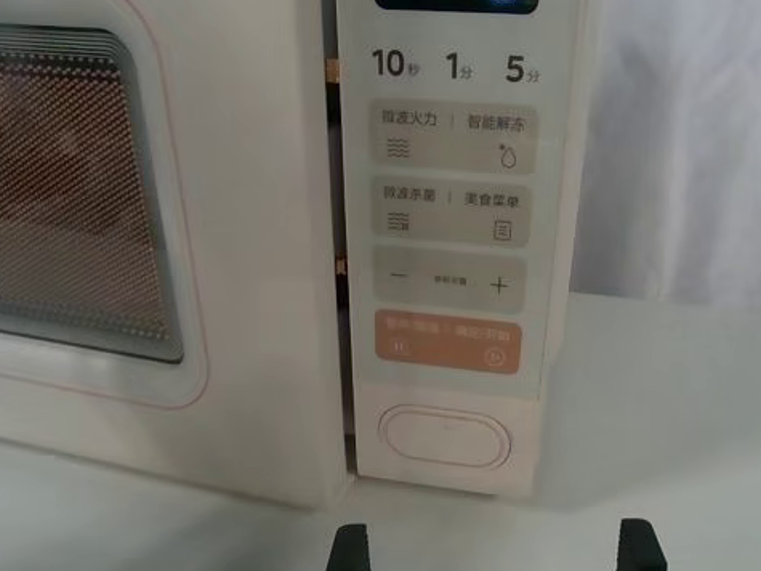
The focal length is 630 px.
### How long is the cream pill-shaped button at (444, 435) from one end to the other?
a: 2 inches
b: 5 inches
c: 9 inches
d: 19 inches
a

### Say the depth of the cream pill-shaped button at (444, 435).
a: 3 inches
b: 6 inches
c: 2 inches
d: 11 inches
d

